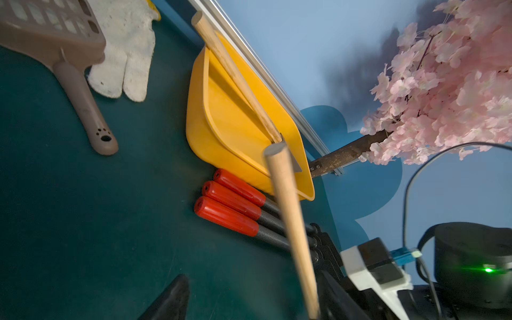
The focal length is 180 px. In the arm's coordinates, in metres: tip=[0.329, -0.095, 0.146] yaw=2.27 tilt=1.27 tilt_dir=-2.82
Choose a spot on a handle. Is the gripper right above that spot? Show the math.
Handle: pixel (70, 77)
Spot straight below the gripper: (141, 291)
Gap right in the image ≈ -0.125 m
Gap up in the image ≈ 0.154 m
Image right, in the arm's axes = (cos(yaw), sin(yaw)) = (cos(2.27), sin(2.27)) = (-0.644, 0.765)
Image up, in the arm's axes = (-sin(yaw), cos(yaw)) = (-0.765, -0.644)
Move = gap right × image right + gap up × image up = -0.125 × (-0.644, 0.765) + 0.154 × (-0.765, -0.644) = (-0.037, -0.195) m
Target = tip + move = (0.329, -0.095) + (-0.037, -0.195) = (0.292, -0.290) m
Length of the move = √((-0.037)² + (-0.195)²) = 0.198 m
Lined up (within 0.02 m)? 0.198 ≥ 0.02, so no
